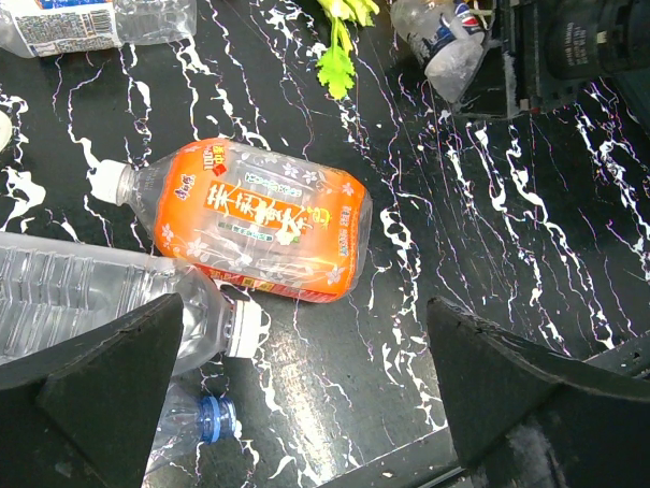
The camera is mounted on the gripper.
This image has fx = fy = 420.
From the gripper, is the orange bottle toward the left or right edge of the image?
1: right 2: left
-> 2
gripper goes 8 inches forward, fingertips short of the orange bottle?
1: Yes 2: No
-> 2
